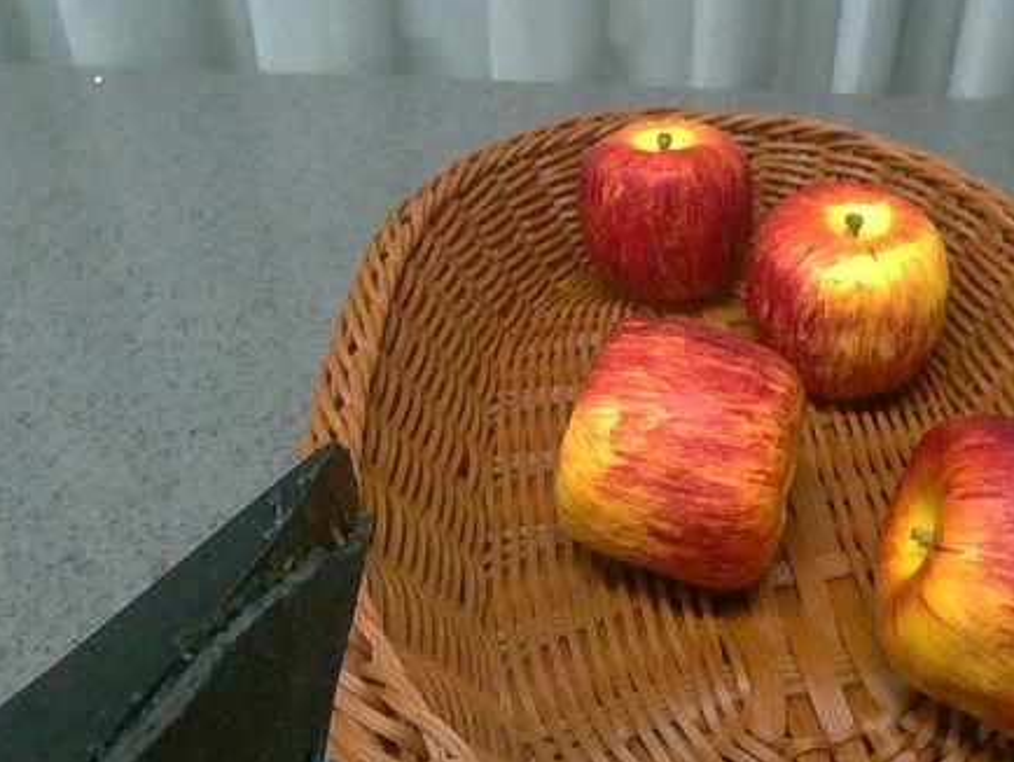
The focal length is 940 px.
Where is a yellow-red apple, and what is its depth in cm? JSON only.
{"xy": [846, 272], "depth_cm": 29.8}
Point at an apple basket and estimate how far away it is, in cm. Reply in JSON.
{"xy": [524, 664], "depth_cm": 23.7}
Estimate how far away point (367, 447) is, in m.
0.24
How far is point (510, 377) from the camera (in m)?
0.34
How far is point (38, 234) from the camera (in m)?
0.46
